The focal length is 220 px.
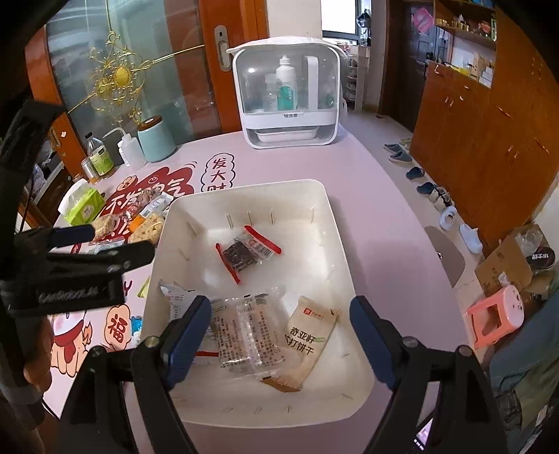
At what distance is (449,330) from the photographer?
236 mm

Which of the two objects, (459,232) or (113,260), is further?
(459,232)

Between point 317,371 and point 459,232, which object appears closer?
point 317,371

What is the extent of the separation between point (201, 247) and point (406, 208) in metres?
0.41

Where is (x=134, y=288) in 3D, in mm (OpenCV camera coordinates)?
(-268, 88, 320)

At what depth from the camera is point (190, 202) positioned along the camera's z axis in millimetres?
326

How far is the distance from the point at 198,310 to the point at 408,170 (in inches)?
81.67

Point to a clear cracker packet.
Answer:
[252, 335]

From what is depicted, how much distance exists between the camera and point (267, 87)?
0.42 m

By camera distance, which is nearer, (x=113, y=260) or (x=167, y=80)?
(x=113, y=260)

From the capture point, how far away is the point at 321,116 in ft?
1.49

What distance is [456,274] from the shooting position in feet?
1.99

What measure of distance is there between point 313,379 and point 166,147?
0.70m

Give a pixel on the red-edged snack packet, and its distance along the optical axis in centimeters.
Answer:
[246, 253], 33.2 centimeters

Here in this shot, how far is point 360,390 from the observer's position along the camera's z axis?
0.17m

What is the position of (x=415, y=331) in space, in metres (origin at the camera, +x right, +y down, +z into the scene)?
(0.199, 0.135, 0.248)

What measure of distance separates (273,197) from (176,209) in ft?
0.52

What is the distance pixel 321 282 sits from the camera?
30.7cm

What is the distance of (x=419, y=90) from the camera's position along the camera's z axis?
1.68 m
